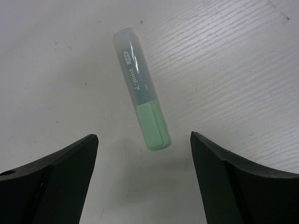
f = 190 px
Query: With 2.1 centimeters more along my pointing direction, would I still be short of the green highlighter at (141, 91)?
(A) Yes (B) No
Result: A
